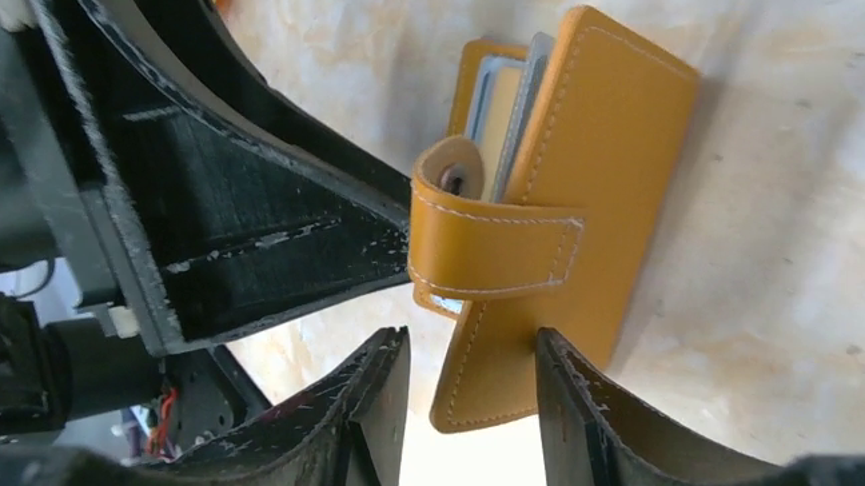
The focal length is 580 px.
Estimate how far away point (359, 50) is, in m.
0.262
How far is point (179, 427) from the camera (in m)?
0.379
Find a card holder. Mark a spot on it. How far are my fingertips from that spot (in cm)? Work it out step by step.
Where the fingertips would meet: pixel (468, 340), depth ≈ 14.9 cm
Card holder: pixel (531, 257), depth ≈ 13.3 cm
Forward = object depth - fingertip depth = 13.3 - 14.9 = -1.6 cm
Right of the fingertips ≈ 1.5 cm
Down from the fingertips ≈ -2.1 cm
Distance = sqrt(forward^2 + right^2 + down^2) = sqrt((-1.6)^2 + 1.5^2 + (-2.1)^2) = 3.0 cm
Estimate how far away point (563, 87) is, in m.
0.123
